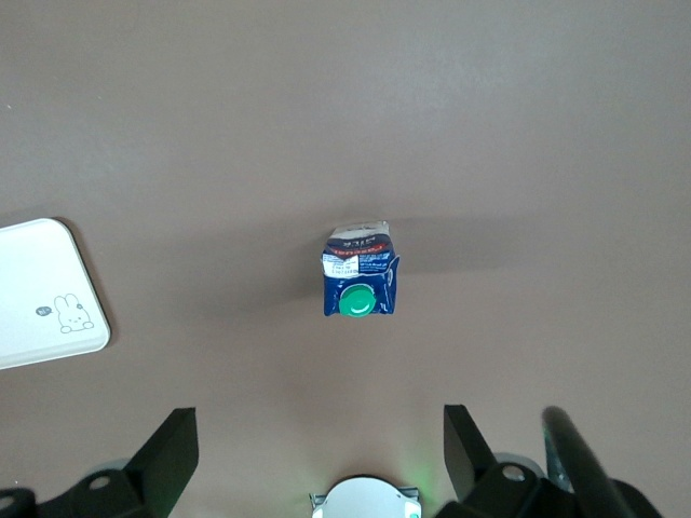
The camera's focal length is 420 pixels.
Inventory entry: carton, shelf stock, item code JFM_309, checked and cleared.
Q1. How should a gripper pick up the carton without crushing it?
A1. It should hold the carton gently by its opposite sides and keep it upright, without squeezing hard.

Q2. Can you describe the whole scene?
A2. A small dark blue carton with a green cap stands near the middle of a plain greyish surface. At the left edge is part of a white, tray-like object with a rabbit drawing on it. Dark gripper parts and a rounded white piece show along the bottom.

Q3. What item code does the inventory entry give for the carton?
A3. The item code given is JFM_309.

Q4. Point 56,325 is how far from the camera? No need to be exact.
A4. roughly 667 millimeters

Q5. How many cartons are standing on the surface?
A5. There is one carton on the surface.

